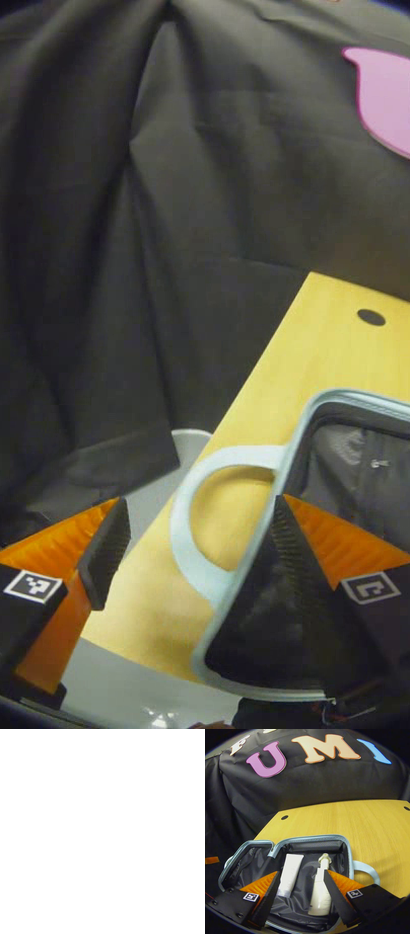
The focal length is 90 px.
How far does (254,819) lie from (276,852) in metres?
0.727

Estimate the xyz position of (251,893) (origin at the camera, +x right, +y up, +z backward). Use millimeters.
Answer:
(-59, -76, -61)

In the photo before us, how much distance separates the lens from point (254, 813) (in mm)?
778

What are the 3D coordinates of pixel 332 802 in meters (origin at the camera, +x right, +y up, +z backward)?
(0.191, 0.255, -0.648)

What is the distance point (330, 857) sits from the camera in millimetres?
277

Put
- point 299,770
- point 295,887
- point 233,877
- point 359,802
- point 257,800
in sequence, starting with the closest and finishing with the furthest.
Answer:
point 295,887, point 233,877, point 299,770, point 359,802, point 257,800

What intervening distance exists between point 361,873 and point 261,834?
1.946ft

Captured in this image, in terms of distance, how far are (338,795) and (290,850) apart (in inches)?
21.78

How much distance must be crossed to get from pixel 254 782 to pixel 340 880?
0.841 metres

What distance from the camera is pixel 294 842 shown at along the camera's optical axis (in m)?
0.309

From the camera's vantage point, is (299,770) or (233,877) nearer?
(233,877)

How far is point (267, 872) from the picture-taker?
0.240 meters

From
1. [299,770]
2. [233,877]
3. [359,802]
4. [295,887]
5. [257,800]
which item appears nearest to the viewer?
[295,887]

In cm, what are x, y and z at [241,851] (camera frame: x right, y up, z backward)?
(-31.8, -10.8, -34.8)

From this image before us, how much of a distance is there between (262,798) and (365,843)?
800mm

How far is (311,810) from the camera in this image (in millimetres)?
634

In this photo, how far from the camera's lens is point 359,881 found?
0.195m

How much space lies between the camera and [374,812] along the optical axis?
1.430 ft

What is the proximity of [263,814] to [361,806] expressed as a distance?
2.724 ft

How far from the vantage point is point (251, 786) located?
57.5 centimetres

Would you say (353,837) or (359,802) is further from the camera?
(359,802)

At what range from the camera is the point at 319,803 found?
67.1 cm

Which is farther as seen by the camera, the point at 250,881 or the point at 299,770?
the point at 299,770
